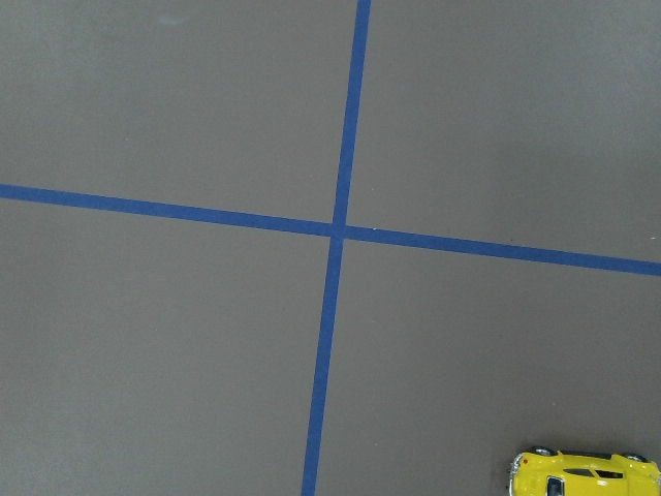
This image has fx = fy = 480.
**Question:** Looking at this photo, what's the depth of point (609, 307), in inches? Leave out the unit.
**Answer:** 14.3

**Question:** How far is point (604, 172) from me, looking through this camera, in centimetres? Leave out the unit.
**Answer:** 36.6

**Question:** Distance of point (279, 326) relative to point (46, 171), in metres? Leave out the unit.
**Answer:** 0.201

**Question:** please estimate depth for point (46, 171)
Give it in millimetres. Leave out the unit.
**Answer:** 343

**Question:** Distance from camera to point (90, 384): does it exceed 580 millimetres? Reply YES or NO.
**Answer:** NO

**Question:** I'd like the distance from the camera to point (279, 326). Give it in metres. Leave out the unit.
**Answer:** 0.350

